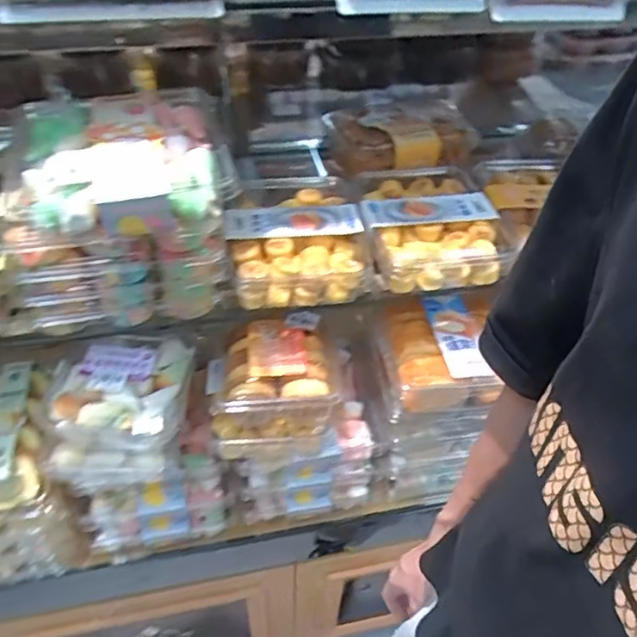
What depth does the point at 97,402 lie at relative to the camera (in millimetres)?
652

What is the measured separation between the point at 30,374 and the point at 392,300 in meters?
0.498

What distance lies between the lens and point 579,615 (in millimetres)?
256

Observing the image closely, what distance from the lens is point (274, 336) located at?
28.98 inches

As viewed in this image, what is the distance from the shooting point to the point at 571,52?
1.357 meters

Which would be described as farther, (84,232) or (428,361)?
(428,361)

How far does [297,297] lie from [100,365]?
24.0 cm

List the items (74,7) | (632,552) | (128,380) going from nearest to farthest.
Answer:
(632,552), (74,7), (128,380)

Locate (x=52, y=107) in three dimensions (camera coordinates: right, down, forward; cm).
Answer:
(-29.2, -23.2, 64.0)

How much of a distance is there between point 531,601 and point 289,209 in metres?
0.541

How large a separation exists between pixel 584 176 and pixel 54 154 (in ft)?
1.570

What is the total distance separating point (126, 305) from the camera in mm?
625

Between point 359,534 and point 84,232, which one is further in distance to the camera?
point 359,534

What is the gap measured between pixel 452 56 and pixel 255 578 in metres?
1.079

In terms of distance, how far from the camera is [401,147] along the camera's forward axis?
875 millimetres

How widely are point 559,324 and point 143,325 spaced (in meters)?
0.445

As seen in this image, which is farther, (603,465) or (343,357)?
(343,357)

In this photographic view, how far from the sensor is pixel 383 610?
1.130 meters

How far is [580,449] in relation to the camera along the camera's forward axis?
10.39 inches

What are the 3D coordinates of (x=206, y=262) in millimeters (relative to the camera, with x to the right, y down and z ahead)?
(-115, -57, 597)

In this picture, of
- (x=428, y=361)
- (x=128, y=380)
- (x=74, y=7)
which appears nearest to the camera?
(x=74, y=7)

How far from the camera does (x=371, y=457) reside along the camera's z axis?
791 millimetres

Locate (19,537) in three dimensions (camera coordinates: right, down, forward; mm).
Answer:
(-367, 269, 715)
